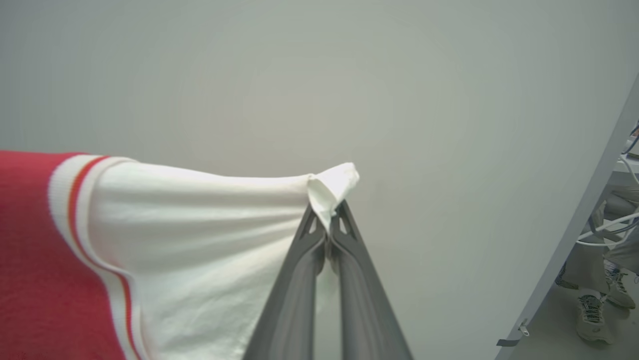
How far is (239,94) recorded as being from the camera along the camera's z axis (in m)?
0.353

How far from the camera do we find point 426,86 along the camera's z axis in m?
0.335

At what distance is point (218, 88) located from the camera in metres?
0.351

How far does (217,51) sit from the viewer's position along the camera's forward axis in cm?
33.6

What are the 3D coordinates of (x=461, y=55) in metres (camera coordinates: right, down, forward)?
(0.190, -0.164, 0.321)

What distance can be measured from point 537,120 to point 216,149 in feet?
1.548

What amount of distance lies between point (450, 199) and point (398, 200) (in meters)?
0.080

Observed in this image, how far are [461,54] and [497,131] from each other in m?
0.120

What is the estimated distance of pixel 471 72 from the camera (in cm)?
32.6

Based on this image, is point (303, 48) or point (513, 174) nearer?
point (303, 48)

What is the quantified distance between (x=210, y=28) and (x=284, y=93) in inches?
5.15

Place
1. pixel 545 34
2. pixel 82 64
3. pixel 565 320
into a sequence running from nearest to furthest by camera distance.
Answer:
1. pixel 545 34
2. pixel 82 64
3. pixel 565 320

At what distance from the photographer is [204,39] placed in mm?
333

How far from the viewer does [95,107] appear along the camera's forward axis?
37.0 cm

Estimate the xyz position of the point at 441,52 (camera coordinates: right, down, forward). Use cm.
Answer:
(16.3, -16.8, 32.1)

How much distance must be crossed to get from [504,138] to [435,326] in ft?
1.205

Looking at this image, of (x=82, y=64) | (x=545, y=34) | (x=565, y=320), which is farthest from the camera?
(x=565, y=320)

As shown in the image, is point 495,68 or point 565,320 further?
point 565,320

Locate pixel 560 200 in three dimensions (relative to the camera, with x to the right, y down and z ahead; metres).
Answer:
(0.382, 0.035, 0.372)

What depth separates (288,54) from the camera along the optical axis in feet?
1.094

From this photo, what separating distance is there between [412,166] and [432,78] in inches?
4.94

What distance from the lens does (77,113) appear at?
0.375 m
